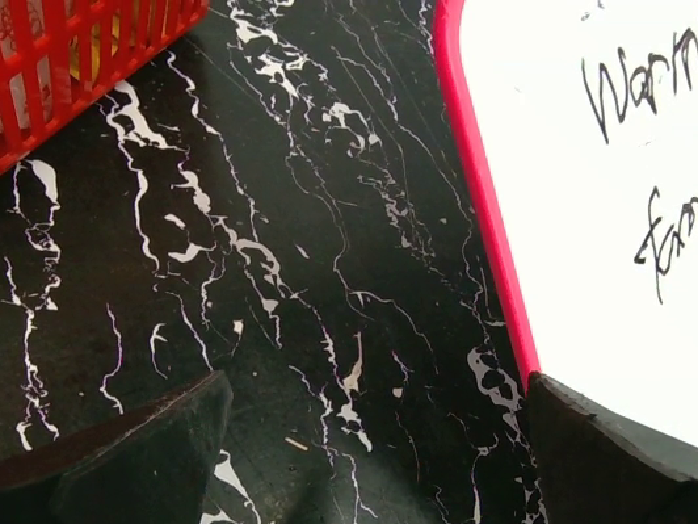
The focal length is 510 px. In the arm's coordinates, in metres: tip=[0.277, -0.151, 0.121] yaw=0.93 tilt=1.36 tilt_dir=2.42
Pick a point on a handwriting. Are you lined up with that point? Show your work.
Handwriting: at (664, 248)
Where the gripper would land if lowered straight down: (295, 461)
Gap right in the image ≈ 0.122 m
Gap up in the image ≈ 0.071 m
Image right, in the arm's axes = (cos(yaw), sin(yaw)) = (cos(0.93), sin(0.93)) = (0.598, 0.802)
Image up, in the arm's axes = (-sin(yaw), cos(yaw)) = (-0.802, 0.598)
Move = gap right · image right + gap up · image up = 0.122 · (0.598, 0.802) + 0.071 · (-0.802, 0.598) = (0.016, 0.140) m
Goal = tip + move = (0.277, -0.151) + (0.016, 0.140) = (0.293, -0.011) m
Distance to move = √(0.016² + 0.140²) = 0.141 m
Lined up (within 0.02 m)? 0.141 ≥ 0.02, so no
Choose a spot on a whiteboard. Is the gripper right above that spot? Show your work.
Whiteboard: at (638, 213)
Where the gripper would land if lowered straight down: (295, 461)
Gap right in the image ≈ 0.098 m
Gap up in the image ≈ 0.074 m
Image right, in the arm's axes = (cos(yaw), sin(yaw)) = (cos(0.93), sin(0.93)) = (0.598, 0.802)
Image up, in the arm's axes = (-sin(yaw), cos(yaw)) = (-0.802, 0.598)
Move = gap right · image right + gap up · image up = 0.098 · (0.598, 0.802) + 0.074 · (-0.802, 0.598) = (-0.001, 0.123) m
Goal = tip + move = (0.277, -0.151) + (-0.001, 0.123) = (0.276, -0.028) m
Distance to move = √((-0.001)² + 0.123²) = 0.123 m
Lined up (within 0.02 m)? 0.123 ≥ 0.02, so no
